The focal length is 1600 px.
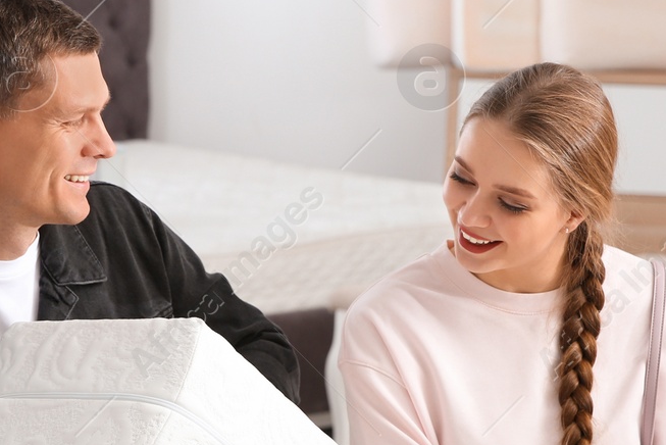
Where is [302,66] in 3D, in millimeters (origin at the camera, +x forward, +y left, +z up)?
(4987, 96, 482)

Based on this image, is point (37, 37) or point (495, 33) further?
point (495, 33)

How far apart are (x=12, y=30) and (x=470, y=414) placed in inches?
21.9

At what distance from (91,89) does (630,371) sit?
588 millimetres

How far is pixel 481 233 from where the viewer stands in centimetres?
153

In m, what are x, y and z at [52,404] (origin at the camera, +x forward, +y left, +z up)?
(1.26, 0.22, -0.15)

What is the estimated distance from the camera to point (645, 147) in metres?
4.47

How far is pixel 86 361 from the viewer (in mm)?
1291

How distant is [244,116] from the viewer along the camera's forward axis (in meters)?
5.05

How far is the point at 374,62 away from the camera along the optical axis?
470 cm

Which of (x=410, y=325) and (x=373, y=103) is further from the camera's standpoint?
(x=373, y=103)

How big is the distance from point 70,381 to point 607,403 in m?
0.56

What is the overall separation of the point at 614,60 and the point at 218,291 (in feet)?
9.85

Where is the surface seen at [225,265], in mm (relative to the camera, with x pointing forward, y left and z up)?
(3234, 217, -88)

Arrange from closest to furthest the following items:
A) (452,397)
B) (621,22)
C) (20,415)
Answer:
(20,415)
(452,397)
(621,22)

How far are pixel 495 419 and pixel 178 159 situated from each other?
305 cm

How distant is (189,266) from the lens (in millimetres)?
1657

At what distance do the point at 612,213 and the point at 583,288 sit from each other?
0.08 meters

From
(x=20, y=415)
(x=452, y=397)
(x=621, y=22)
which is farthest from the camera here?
(x=621, y=22)

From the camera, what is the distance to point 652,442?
5.13ft

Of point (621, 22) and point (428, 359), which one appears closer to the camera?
point (428, 359)

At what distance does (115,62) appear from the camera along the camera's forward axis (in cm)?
491

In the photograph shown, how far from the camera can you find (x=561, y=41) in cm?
444
